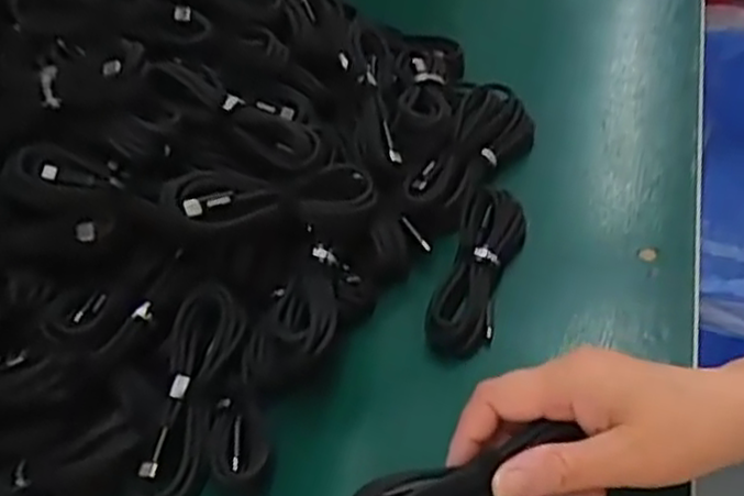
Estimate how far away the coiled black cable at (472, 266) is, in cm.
46.2
